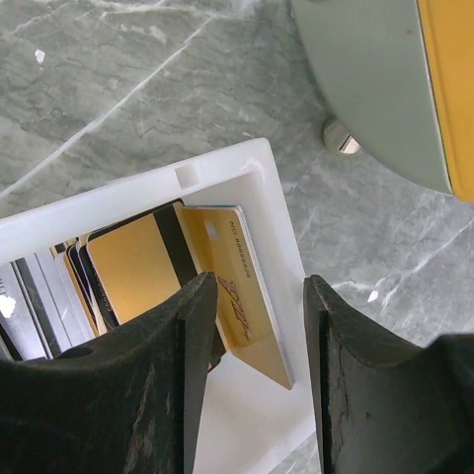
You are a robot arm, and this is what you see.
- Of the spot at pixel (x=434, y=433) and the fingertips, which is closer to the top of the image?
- The fingertips are closer to the top edge than the spot at pixel (x=434, y=433).
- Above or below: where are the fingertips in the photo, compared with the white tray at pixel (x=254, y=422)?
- In the photo, the fingertips are above the white tray at pixel (x=254, y=422).
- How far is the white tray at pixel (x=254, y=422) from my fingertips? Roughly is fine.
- Around 8 centimetres to the white tray at pixel (x=254, y=422).
